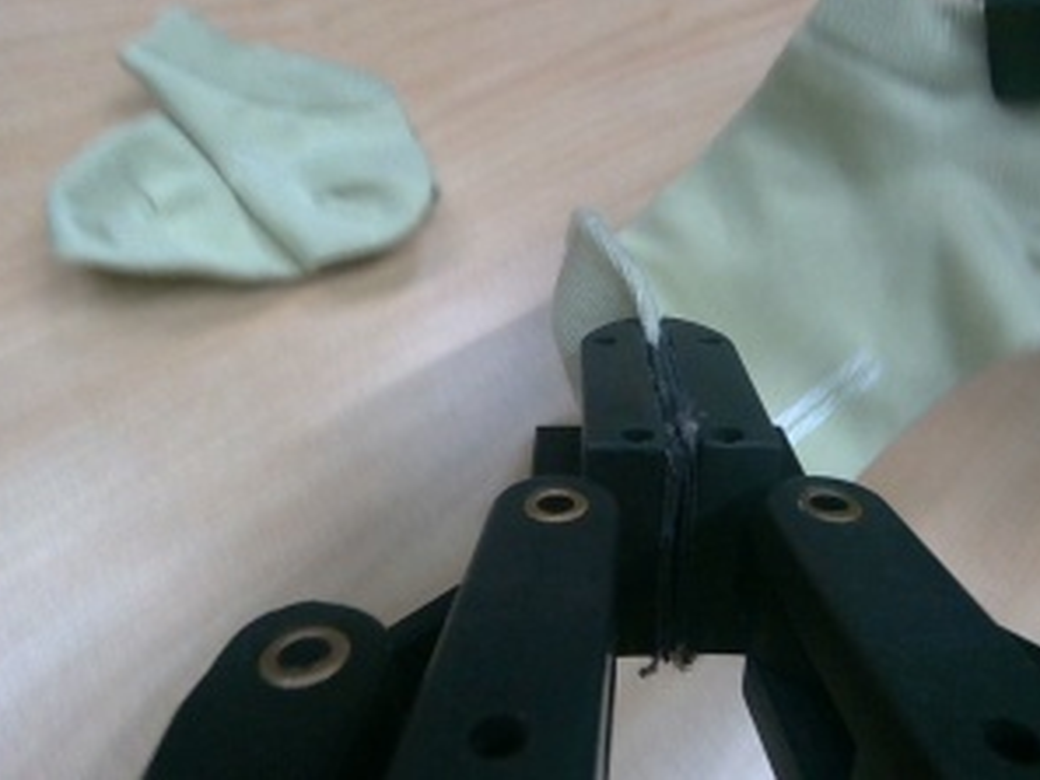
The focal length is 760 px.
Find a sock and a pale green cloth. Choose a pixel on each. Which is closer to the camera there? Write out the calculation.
Sock: at (905, 229), depth ≈ 15.1 cm
Pale green cloth: at (253, 187), depth ≈ 20.4 cm
Depths: 15.1 < 20.4
Closer to the camera: sock
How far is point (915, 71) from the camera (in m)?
0.15
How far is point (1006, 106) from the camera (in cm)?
15.0
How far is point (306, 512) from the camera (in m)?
0.17
